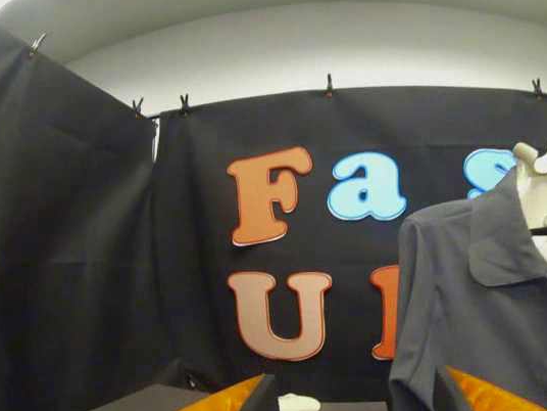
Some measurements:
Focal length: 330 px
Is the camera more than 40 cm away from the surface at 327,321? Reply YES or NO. YES.
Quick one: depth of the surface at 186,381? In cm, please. 102.8 cm.
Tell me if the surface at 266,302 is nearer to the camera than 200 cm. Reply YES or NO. YES.
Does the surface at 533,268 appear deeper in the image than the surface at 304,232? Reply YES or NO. NO.
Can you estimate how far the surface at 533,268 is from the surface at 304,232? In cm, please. 77.1 cm.
